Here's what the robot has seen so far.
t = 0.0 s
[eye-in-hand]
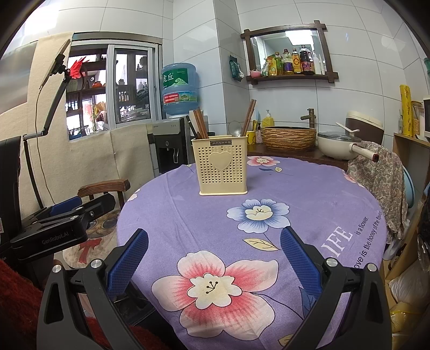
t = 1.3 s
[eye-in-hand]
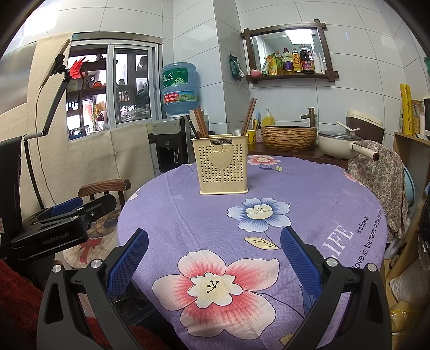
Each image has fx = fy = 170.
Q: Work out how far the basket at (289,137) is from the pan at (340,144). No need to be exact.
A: Roughly 30 centimetres.
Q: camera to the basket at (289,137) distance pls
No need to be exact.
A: That's 85 centimetres.
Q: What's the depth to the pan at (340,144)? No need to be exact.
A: About 64 centimetres.
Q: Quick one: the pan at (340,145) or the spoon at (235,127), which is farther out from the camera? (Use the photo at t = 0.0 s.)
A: The spoon is deeper.
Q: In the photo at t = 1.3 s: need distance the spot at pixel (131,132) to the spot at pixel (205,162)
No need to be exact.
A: I'd say 90 centimetres.
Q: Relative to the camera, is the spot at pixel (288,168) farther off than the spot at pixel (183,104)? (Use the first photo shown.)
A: Nope.
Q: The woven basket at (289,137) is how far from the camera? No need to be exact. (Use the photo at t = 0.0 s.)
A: About 85 centimetres.
